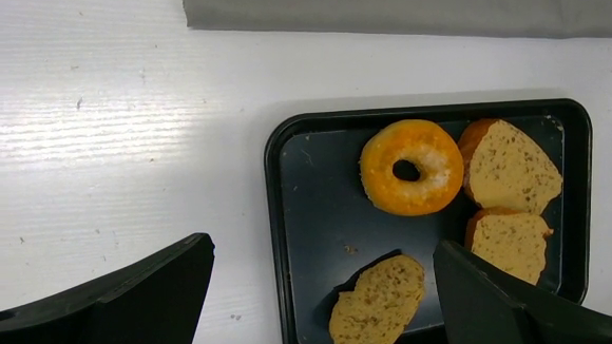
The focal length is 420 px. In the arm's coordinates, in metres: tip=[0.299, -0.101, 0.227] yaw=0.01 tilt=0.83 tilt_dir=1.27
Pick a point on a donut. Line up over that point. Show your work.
Donut: pixel (416, 141)
Spot straight below the gripper: (251, 193)
Offset right in the image ≈ 0.133 m
Offset up in the image ≈ 0.045 m
Image right, in the arm's axes = (cos(yaw), sin(yaw)) = (cos(0.01), sin(0.01)) = (1.000, 0.010)
Image up, in the arm's axes = (-sin(yaw), cos(yaw)) = (-0.010, 1.000)
Move = offset right × image right + offset up × image up = 0.133 × (1.000, 0.010) + 0.045 × (-0.010, 1.000) = (0.133, 0.046) m
Goal = tip + move = (0.299, -0.101) + (0.133, 0.046) = (0.432, -0.055) m
Distance to move = √(0.133² + 0.046²) = 0.141 m
Lined up to begin with (within 0.02 m)? 0.141 ≥ 0.02, so no
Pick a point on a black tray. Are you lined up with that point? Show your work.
Black tray: pixel (329, 232)
Spot straight below the gripper: (251, 193)
Offset right in the image ≈ 0.070 m
Offset up in the image ≈ -0.037 m
Image right, in the arm's axes = (cos(yaw), sin(yaw)) = (cos(0.01), sin(0.01)) = (1.000, 0.010)
Image up, in the arm's axes = (-sin(yaw), cos(yaw)) = (-0.010, 1.000)
Move = offset right × image right + offset up × image up = 0.070 × (1.000, 0.010) + (-0.037) × (-0.010, 1.000) = (0.070, -0.036) m
Goal = tip + move = (0.299, -0.101) + (0.070, -0.036) = (0.369, -0.137) m
Distance to move = √(0.070² + (-0.036)²) = 0.079 m
Lined up (within 0.02 m)? 0.079 ≥ 0.02, so no
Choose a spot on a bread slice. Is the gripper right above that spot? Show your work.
Bread slice: pixel (371, 316)
Spot straight below the gripper: (251, 193)
Offset right in the image ≈ 0.102 m
Offset up in the image ≈ -0.110 m
Image right, in the arm's axes = (cos(yaw), sin(yaw)) = (cos(0.01), sin(0.01)) = (1.000, 0.010)
Image up, in the arm's axes = (-sin(yaw), cos(yaw)) = (-0.010, 1.000)
Move = offset right × image right + offset up × image up = 0.102 × (1.000, 0.010) + (-0.110) × (-0.010, 1.000) = (0.103, -0.109) m
Goal = tip + move = (0.299, -0.101) + (0.103, -0.109) = (0.402, -0.210) m
Distance to move = √(0.103² + (-0.109)²) = 0.150 m
Lined up (within 0.02 m)? 0.150 ≥ 0.02, so no
